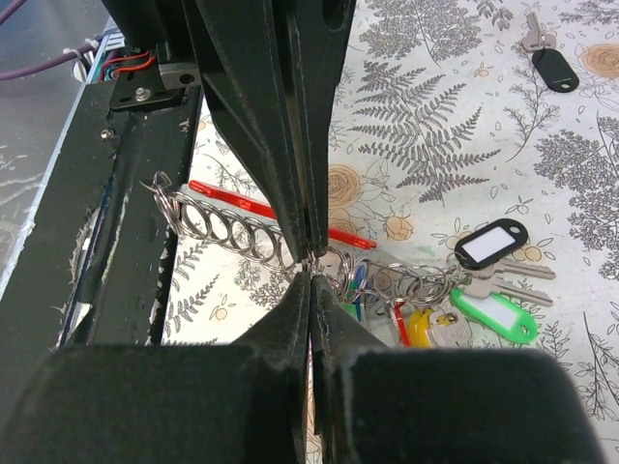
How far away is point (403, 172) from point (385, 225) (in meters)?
0.045

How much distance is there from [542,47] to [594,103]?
0.229 feet

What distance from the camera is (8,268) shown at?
0.278 m

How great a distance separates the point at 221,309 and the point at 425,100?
0.722 feet

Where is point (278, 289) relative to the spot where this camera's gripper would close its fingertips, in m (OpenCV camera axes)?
(-0.021, 0.015, 0.090)

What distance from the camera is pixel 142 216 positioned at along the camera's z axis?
28.6cm

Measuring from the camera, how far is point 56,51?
42.7 cm

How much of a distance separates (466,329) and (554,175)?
124 mm

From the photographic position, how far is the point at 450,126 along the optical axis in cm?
28.1

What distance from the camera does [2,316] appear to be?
0.844 feet

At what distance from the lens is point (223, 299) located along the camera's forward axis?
24.2 cm

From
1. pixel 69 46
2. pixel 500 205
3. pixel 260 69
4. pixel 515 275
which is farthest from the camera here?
pixel 69 46

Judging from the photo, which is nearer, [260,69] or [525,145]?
[260,69]

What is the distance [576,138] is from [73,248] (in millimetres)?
366

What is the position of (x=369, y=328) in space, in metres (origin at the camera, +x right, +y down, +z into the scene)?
(0.032, 0.052, 0.216)

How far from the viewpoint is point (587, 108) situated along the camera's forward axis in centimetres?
26.8

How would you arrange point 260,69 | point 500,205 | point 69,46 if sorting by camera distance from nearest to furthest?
point 260,69, point 500,205, point 69,46

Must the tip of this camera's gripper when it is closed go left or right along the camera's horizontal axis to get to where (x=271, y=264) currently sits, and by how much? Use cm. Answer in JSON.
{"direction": "left", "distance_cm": 2.6}

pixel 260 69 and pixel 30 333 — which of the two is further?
pixel 30 333

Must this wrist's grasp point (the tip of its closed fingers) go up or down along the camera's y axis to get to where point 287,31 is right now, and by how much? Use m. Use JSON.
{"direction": "up", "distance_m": 0.078}

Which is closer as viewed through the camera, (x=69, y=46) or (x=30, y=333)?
(x=30, y=333)

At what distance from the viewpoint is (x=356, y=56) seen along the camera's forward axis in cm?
33.8

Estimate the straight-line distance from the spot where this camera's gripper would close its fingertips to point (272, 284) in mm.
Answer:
96

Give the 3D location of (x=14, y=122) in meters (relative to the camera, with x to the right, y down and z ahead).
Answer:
(-0.294, -0.113, 0.369)

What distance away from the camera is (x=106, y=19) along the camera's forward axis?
445 mm

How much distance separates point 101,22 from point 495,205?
480mm

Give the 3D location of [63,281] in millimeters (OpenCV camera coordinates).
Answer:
(-175, 32, 263)
